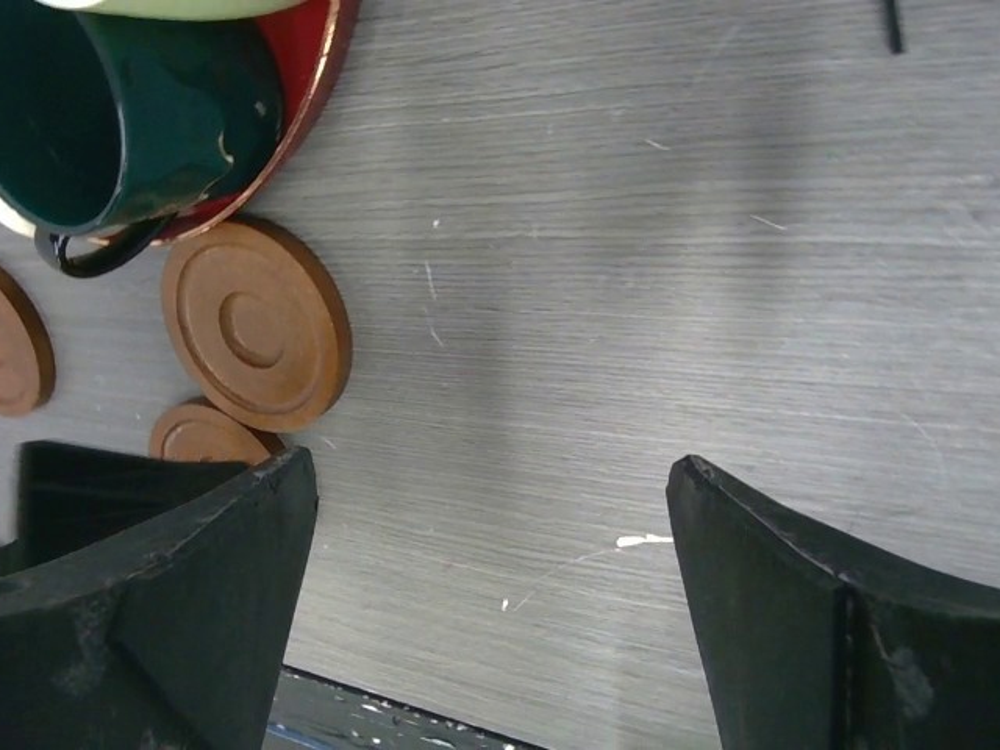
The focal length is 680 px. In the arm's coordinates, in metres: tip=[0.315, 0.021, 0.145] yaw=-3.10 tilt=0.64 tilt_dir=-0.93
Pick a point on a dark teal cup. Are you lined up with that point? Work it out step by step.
Dark teal cup: at (119, 110)
Where the gripper would land if lowered straight down: (628, 320)
Offset right in the image ~ -0.147 m
Offset up in the image ~ 0.076 m
Image right, in the arm's axes = (cos(yaw), sin(yaw)) = (cos(-3.10), sin(-3.10)) = (-0.999, -0.042)
Image up, in the arm's axes = (-sin(yaw), cos(yaw)) = (0.042, -0.999)
Move = offset right * image right + offset up * image up = -0.147 * (-0.999, -0.042) + 0.076 * (0.042, -0.999) = (0.150, -0.070) m
Target = tip + move = (0.315, 0.021) + (0.150, -0.070) = (0.465, -0.049) m
Distance to move = sqrt(0.150**2 + (-0.070)**2) = 0.166 m
Lined up (within 0.02 m)? 0.166 >= 0.02, so no
